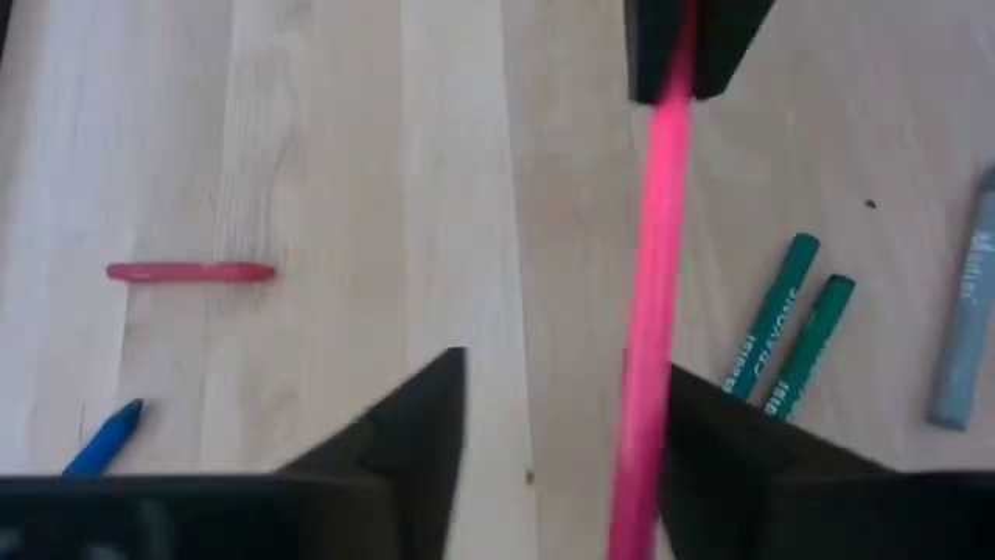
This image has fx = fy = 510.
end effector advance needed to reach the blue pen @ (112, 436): 7.9 cm
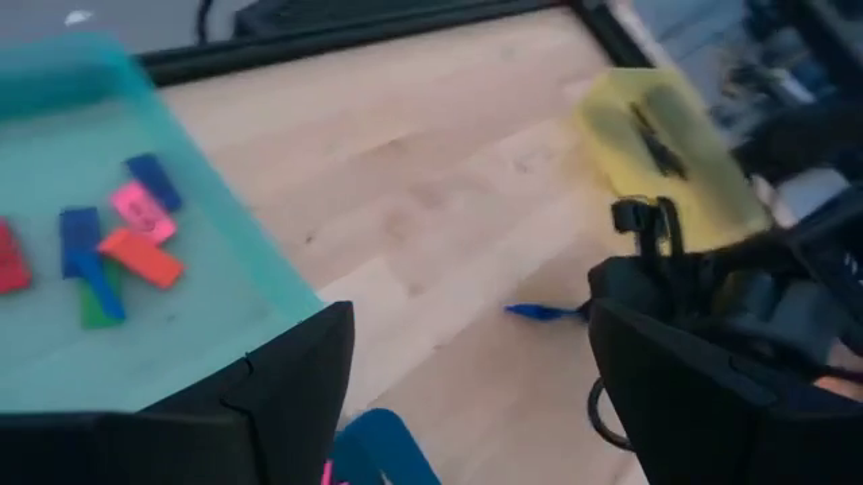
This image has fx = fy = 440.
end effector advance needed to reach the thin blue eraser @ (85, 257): 15.2 cm
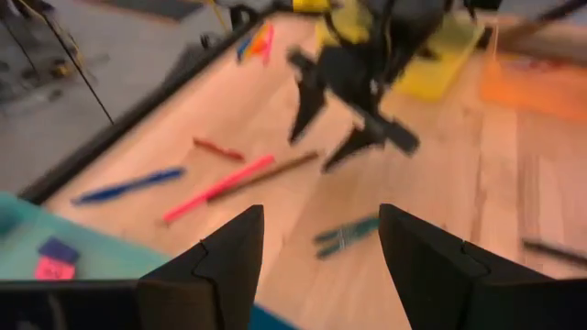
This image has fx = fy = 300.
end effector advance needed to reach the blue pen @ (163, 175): 26.7 cm
